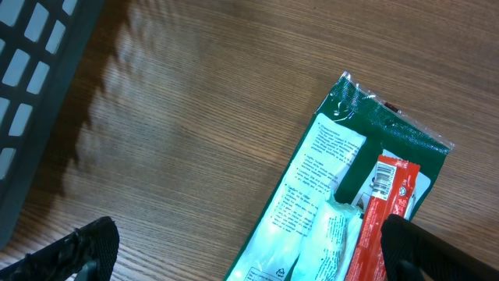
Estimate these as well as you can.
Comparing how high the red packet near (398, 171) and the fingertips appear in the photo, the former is higher.
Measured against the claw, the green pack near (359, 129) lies right.
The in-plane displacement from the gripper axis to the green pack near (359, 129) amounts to 11 cm right and 3 cm down.
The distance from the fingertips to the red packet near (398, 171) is 18 cm.
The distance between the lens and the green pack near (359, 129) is 25 cm.
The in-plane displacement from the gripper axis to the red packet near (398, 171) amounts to 13 cm right and 5 cm down.
